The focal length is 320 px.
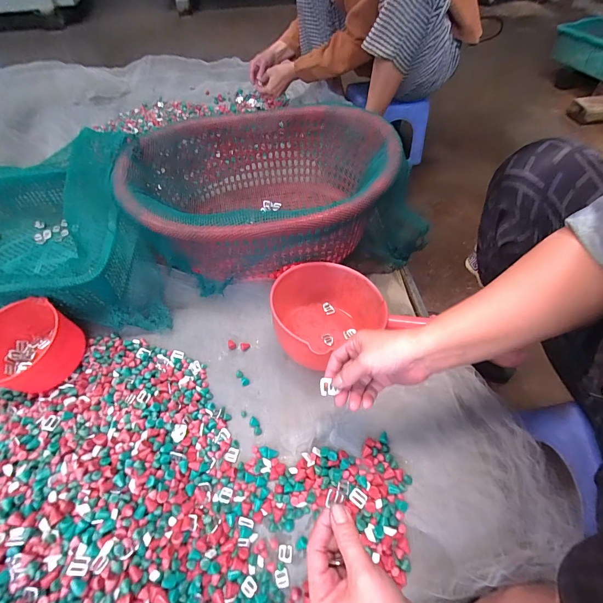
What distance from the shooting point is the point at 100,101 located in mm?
1164

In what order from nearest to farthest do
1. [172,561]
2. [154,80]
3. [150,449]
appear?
[172,561], [150,449], [154,80]

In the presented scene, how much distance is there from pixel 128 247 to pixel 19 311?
0.209 m

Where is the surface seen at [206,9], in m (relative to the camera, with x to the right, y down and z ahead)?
(-0.637, -1.970, 2.131)

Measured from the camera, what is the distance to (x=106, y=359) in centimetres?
56.5

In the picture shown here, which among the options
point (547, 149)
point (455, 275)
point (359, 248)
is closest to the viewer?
point (547, 149)

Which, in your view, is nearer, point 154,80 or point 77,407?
point 77,407

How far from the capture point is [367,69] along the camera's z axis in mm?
886

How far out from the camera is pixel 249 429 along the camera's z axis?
1.656 ft

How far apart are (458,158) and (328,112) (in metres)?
0.702

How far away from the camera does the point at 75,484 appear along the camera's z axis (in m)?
0.423

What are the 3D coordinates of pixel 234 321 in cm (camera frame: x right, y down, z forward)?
(-13.1, 3.9, 62.0)

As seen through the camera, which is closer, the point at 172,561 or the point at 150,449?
the point at 172,561

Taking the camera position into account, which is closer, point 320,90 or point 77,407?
point 77,407

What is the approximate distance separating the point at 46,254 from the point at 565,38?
6.997 ft

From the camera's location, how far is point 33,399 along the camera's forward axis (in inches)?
20.19

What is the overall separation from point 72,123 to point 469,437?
1.426 m

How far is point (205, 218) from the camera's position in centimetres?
51.1

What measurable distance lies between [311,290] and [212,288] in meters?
0.204

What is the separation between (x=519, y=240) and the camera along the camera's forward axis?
0.388m

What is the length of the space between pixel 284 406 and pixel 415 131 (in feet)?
3.459

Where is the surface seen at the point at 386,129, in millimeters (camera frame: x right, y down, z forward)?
(165, -334, 615)

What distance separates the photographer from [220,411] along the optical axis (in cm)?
52.6
